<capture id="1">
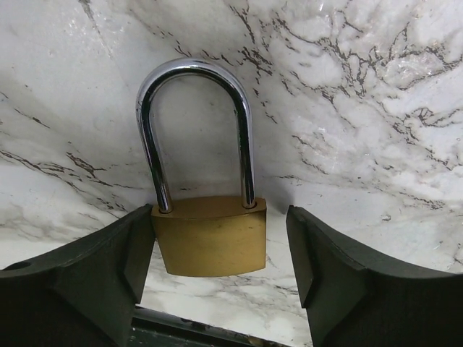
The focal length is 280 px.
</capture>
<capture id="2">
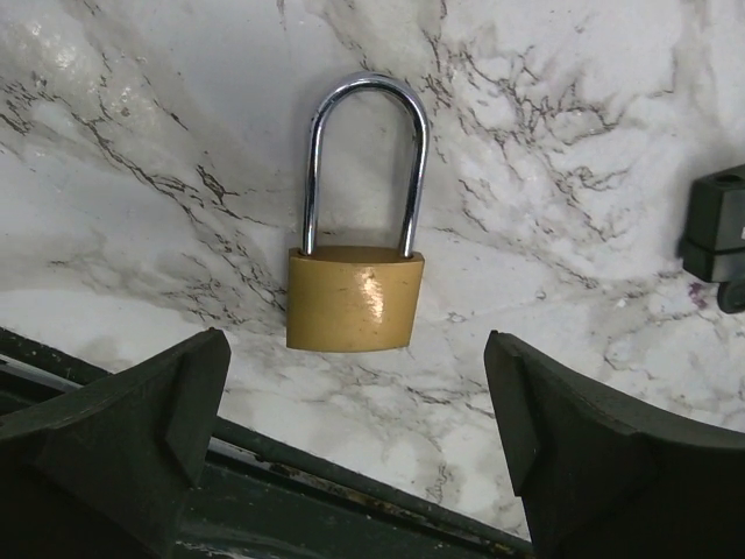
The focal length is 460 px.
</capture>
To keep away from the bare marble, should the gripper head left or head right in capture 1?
Left.
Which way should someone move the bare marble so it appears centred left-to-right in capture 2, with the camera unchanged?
Right.
